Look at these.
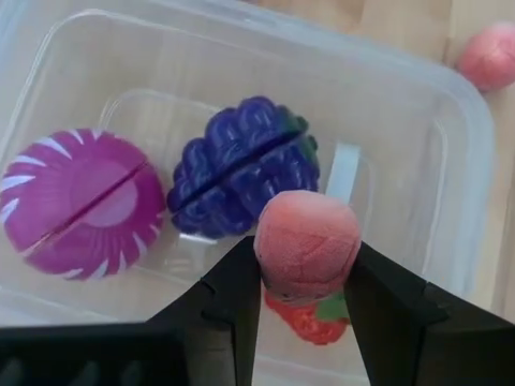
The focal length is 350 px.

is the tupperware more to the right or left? Right
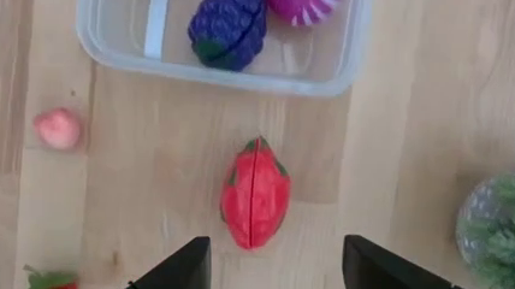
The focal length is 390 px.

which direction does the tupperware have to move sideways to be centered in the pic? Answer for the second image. Right
